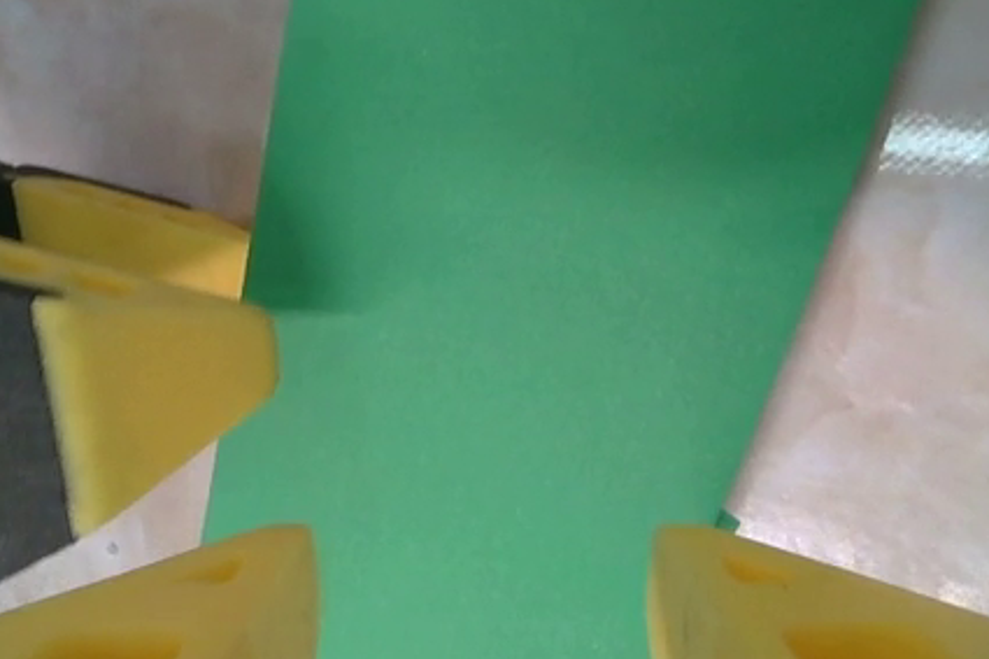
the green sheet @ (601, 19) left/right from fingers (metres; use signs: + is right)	+0.017
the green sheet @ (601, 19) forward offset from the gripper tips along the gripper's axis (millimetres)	64
